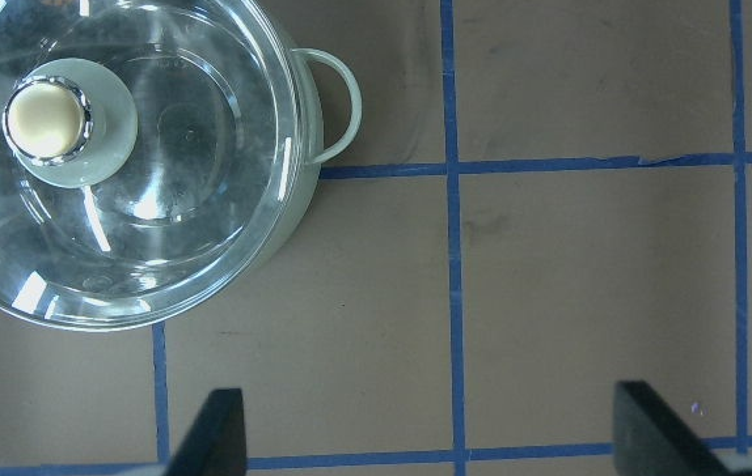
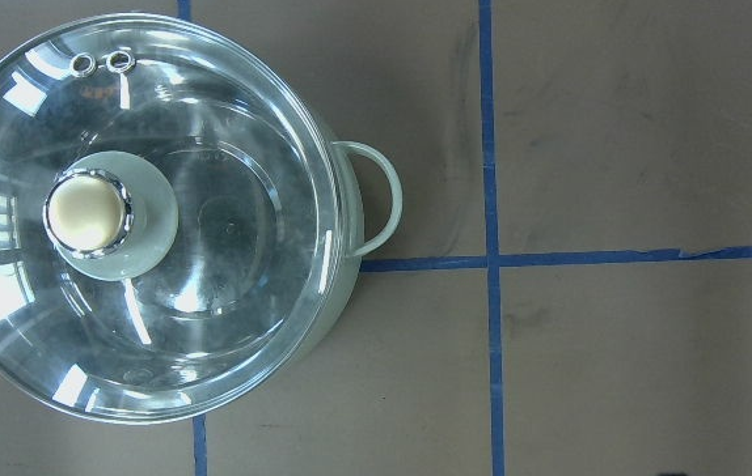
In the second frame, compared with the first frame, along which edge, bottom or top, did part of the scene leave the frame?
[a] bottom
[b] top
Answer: a
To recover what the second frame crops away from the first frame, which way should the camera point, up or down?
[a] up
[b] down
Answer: b
